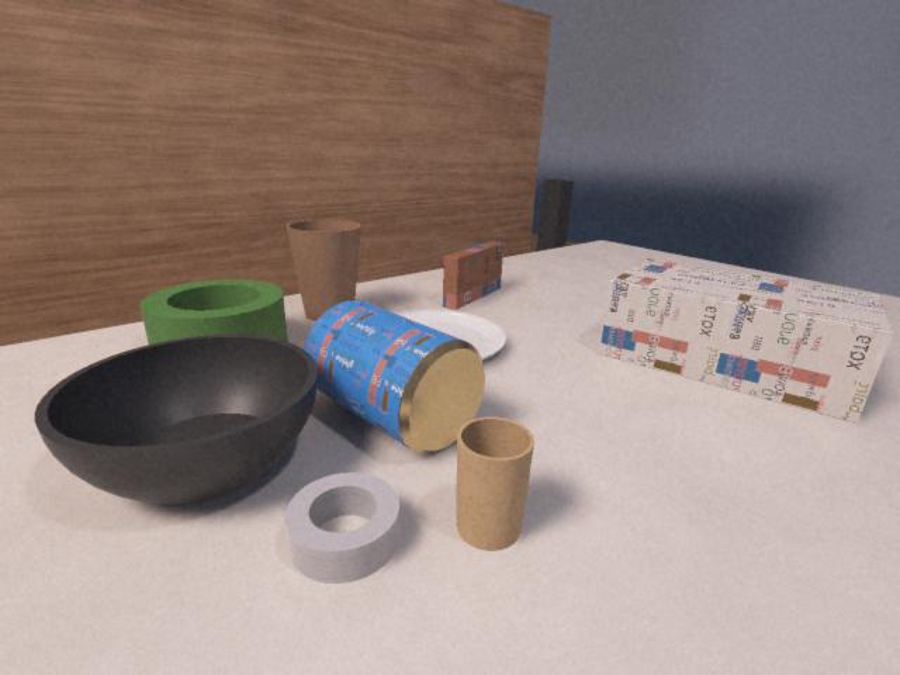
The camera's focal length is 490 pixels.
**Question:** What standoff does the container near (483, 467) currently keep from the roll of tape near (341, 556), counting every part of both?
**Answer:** 29 millimetres

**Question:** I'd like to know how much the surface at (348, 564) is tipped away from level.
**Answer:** 90 deg

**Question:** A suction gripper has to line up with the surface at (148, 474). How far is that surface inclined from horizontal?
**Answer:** 76 deg

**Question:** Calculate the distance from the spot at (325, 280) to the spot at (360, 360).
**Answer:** 222 millimetres

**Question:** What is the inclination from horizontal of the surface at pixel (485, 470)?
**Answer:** 89 deg

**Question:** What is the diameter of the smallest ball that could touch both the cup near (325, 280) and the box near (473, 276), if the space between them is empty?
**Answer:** 95 millimetres

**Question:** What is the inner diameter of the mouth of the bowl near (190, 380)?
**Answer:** 128 millimetres

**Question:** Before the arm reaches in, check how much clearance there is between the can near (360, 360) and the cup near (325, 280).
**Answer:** 137 millimetres

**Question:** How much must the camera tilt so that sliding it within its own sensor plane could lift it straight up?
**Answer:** 22 deg

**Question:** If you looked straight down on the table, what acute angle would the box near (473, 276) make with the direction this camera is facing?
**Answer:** 32 deg

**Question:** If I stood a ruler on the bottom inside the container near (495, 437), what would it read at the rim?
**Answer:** 50 millimetres

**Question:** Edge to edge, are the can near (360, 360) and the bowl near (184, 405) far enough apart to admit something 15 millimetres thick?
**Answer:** no

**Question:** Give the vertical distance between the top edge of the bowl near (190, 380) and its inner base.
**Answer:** 47 millimetres

